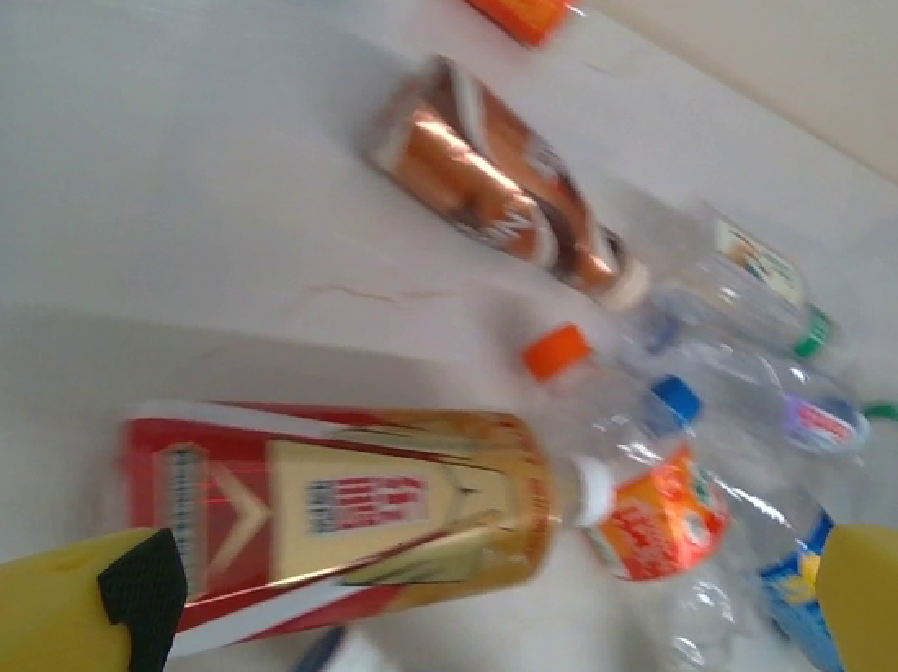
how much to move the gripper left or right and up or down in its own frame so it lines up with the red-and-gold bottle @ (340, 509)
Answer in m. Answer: 0.043 to the left; 0.052 down
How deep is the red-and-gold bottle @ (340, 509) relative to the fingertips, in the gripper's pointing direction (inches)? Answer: 2.7
